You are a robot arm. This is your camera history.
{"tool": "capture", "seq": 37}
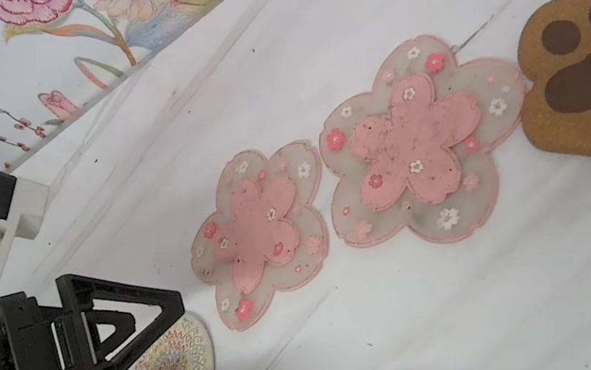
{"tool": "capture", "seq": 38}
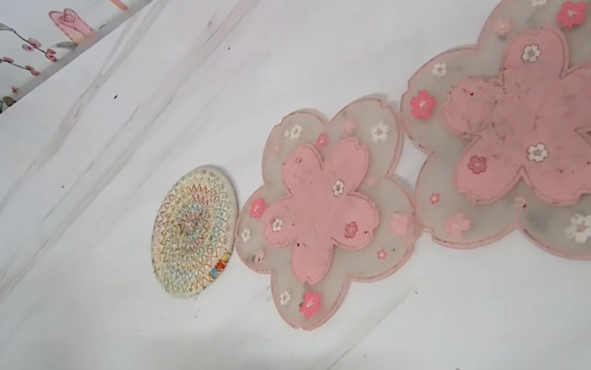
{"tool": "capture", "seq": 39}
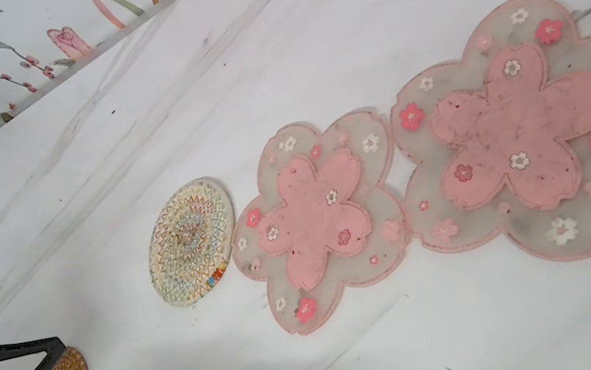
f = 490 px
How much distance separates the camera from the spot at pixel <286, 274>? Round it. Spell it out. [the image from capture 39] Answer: Thirty-six centimetres
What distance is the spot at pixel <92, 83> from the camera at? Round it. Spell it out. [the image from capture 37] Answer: Seventy-four centimetres
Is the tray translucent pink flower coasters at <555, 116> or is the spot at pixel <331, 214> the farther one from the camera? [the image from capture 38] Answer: The spot at pixel <331, 214>
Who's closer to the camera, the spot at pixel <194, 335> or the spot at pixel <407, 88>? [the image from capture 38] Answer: The spot at pixel <407, 88>
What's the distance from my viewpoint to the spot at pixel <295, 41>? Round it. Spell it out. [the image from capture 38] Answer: Forty-one centimetres
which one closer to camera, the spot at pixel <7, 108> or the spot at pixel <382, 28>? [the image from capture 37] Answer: The spot at pixel <382, 28>
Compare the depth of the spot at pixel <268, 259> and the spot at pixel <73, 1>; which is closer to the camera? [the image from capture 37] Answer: The spot at pixel <268, 259>
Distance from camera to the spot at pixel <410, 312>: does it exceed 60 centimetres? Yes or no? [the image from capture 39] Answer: No
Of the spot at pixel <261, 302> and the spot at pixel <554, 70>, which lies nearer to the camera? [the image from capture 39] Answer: The spot at pixel <554, 70>
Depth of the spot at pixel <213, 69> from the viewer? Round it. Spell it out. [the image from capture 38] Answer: Forty-seven centimetres
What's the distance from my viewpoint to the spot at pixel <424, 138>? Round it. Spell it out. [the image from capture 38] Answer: Thirty-one centimetres
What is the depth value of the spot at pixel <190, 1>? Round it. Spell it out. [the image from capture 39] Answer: Fifty-five centimetres
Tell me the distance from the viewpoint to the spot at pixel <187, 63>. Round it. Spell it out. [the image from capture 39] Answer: Fifty-two centimetres
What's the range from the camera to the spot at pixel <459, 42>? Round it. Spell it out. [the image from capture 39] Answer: Thirty-three centimetres
